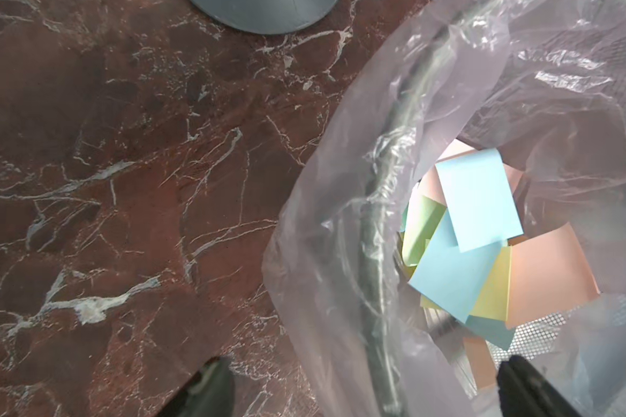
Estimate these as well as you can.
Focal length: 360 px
- How long is a straight line from the fingertips to the pink sticky note @ (553, 285) (metres)?
- Approx. 0.227m.
